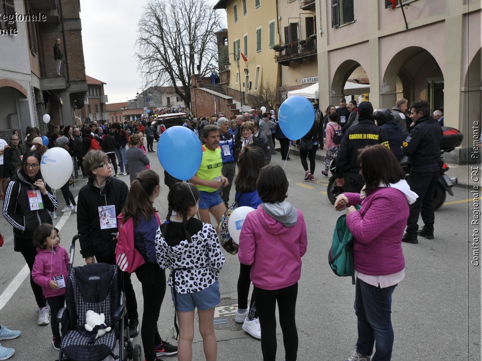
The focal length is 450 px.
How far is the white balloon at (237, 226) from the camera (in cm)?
421.1
